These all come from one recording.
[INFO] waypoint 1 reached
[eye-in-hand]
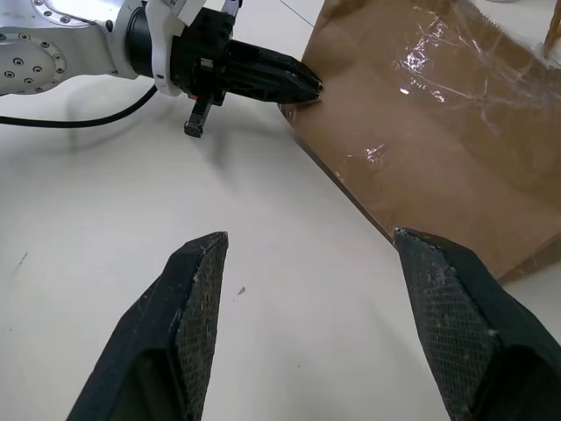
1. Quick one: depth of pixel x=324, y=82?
26.3 centimeters.
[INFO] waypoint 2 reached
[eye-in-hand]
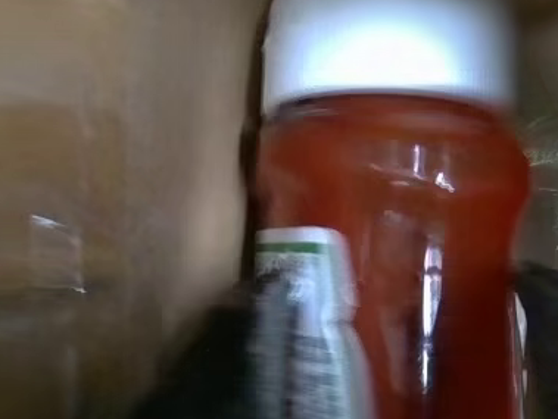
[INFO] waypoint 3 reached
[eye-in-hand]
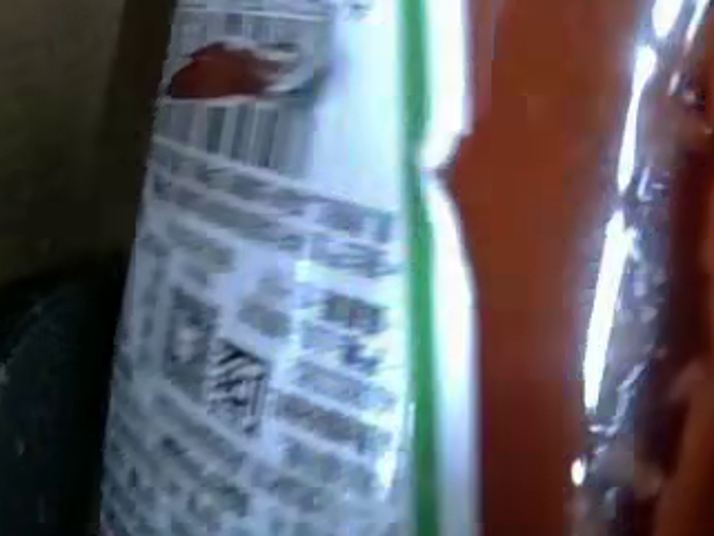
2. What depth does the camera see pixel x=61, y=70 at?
8.3 centimeters.
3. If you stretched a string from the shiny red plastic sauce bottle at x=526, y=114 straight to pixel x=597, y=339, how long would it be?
1.7 centimeters.
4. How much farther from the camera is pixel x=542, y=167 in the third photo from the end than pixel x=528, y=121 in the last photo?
11.5 centimeters.
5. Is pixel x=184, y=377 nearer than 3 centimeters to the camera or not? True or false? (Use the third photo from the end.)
False.
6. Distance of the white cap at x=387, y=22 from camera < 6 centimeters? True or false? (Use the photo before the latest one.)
False.
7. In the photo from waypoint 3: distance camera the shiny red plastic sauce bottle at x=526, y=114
6.0 centimeters.
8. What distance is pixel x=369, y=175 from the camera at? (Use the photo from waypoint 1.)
24.4 centimeters.
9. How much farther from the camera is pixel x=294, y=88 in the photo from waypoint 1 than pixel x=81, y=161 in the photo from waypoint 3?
17.2 centimeters.
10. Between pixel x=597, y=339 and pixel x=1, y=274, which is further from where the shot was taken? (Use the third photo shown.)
Pixel x=1, y=274.
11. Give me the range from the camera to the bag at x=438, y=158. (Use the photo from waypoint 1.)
21.3 centimeters.
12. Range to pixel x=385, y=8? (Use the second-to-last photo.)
9.6 centimeters.
